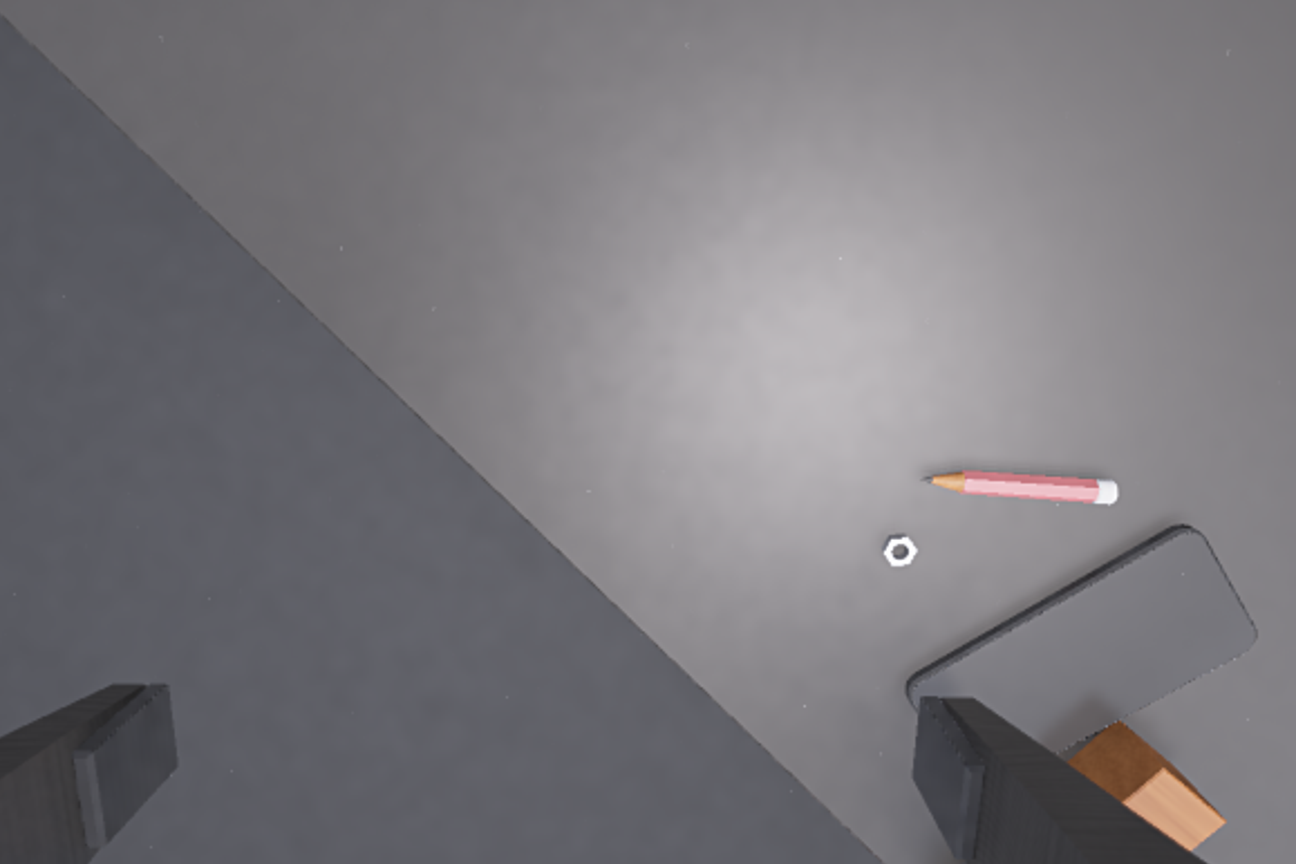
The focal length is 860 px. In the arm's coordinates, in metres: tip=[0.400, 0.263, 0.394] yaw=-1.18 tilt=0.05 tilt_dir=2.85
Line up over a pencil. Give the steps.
Pencil: pixel (1028, 486)
Where the gripper would land: (633, 360)
Gap right in the picture ≈ 0.179 m
Gap up in the picture ≈ -0.051 m
Picture right, in the arm's axes = (cos(yaw), sin(yaw)) = (cos(-1.18), sin(-1.18)) = (0.381, -0.925)
Picture up, in the arm's axes = (-sin(yaw), cos(yaw)) = (0.925, 0.381)
Move = gap right * picture right + gap up * picture up = 0.179 * (0.381, -0.925) + (-0.051) * (0.925, 0.381) = (0.021, -0.185) m
Goal = tip + move = (0.400, 0.263) + (0.021, -0.185) = (0.421, 0.078) m
Distance to move = sqrt(0.021^2 + (-0.185)^2) = 0.186 m
Lined up before the move (within 0.02 m)? 0.186 >= 0.02, so no
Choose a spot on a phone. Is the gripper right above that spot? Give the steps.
Phone: pixel (1102, 643)
Where the gripper would land: (633, 360)
Gap right in the picture ≈ 0.226 m
Gap up in the picture ≈ -0.128 m
Picture right, in the arm's axes = (cos(yaw), sin(yaw)) = (cos(-1.18), sin(-1.18)) = (0.381, -0.925)
Picture up, in the arm's axes = (-sin(yaw), cos(yaw)) = (0.925, 0.381)
Move = gap right * picture right + gap up * picture up = 0.226 * (0.381, -0.925) + (-0.128) * (0.925, 0.381) = (-0.032, -0.258) m
Goal = tip + move = (0.400, 0.263) + (-0.032, -0.258) = (0.368, 0.005) m
Distance to move = sqrt((-0.032)^2 + (-0.258)^2) = 0.260 m
Lined up (within 0.02 m)? 0.260 >= 0.02, so no
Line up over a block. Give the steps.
Block: pixel (1147, 784)
Where the gripper would land: (633, 360)
Gap right in the picture ≈ 0.238 m
Gap up in the picture ≈ -0.180 m
Picture right, in the arm's axes = (cos(yaw), sin(yaw)) = (cos(-1.18), sin(-1.18)) = (0.381, -0.925)
Picture up, in the arm's axes = (-sin(yaw), cos(yaw)) = (0.925, 0.381)
Move = gap right * picture right + gap up * picture up = 0.238 * (0.381, -0.925) + (-0.180) * (0.925, 0.381) = (-0.076, -0.289) m
Goal = tip + move = (0.400, 0.263) + (-0.076, -0.289) = (0.324, -0.026) m
Distance to move = sqrt((-0.076)^2 + (-0.289)^2) = 0.299 m
Lined up before the move (within 0.02 m)? 0.299 >= 0.02, so no
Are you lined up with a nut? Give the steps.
Nut: pixel (903, 556)
Where the gripper would land: (633, 360)
Gap right in the picture ≈ 0.129 m
Gap up in the picture ≈ -0.089 m
Picture right, in the arm's axes = (cos(yaw), sin(yaw)) = (cos(-1.18), sin(-1.18)) = (0.381, -0.925)
Picture up, in the arm's axes = (-sin(yaw), cos(yaw)) = (0.925, 0.381)
Move = gap right * picture right + gap up * picture up = 0.129 * (0.381, -0.925) + (-0.089) * (0.925, 0.381) = (-0.033, -0.153) m
Goal = tip + move = (0.400, 0.263) + (-0.033, -0.153) = (0.367, 0.110) m
Distance to move = sqrt((-0.033)^2 + (-0.153)^2) = 0.157 m
Lined up (within 0.02 m)? 0.157 >= 0.02, so no
